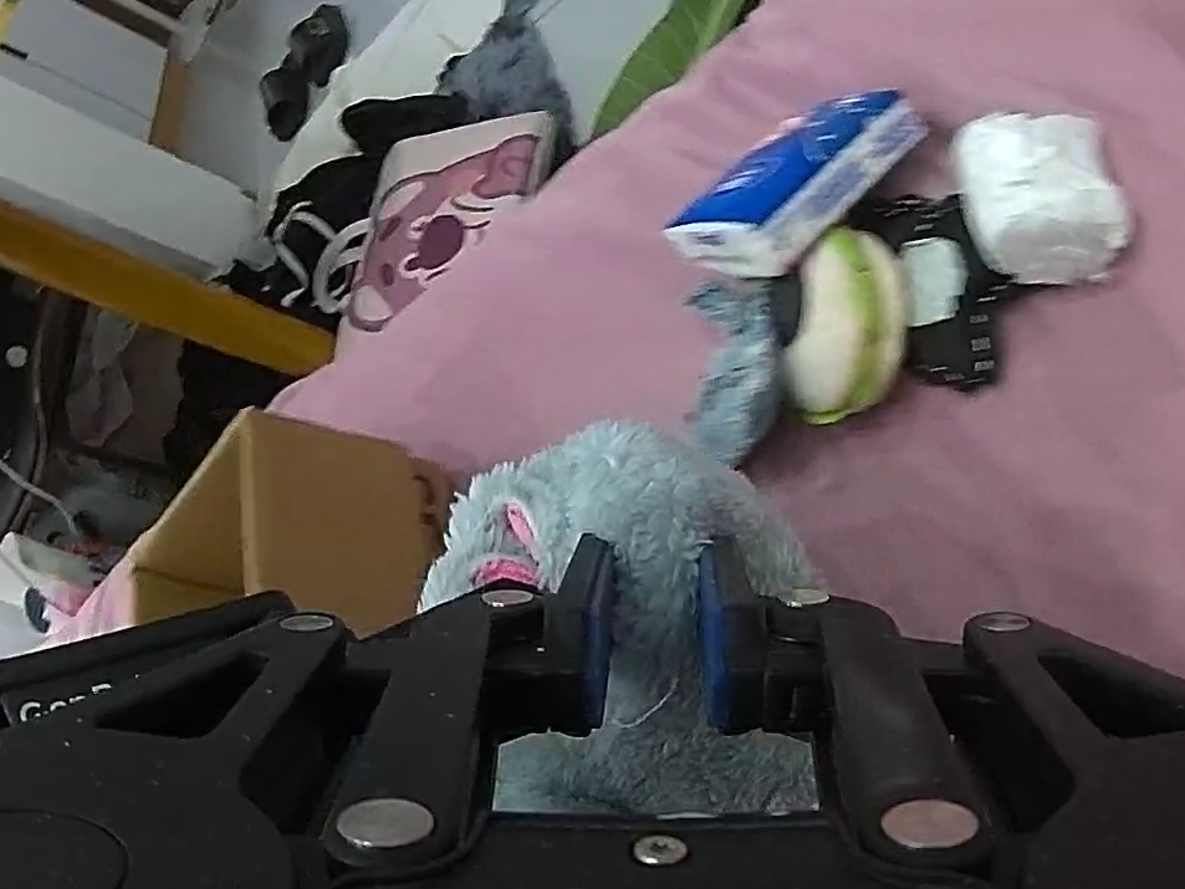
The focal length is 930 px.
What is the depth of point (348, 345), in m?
1.102
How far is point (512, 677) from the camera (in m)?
0.090
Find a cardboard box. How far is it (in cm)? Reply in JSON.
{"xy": [311, 514], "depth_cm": 30.8}
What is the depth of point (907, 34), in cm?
29.0
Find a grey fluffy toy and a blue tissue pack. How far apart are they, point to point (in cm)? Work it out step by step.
Grey fluffy toy: pixel (629, 486), depth: about 13.9 cm
Blue tissue pack: pixel (788, 188), depth: about 25.3 cm
Gap in the image plane: about 7.5 cm
Depth gap = 25.3 - 13.9 = 11.4 cm
Total distance = sqrt(gap in the image plane^2 + depth gap^2) = sqrt(7.5^2 + 11.4^2) = 13.6 cm
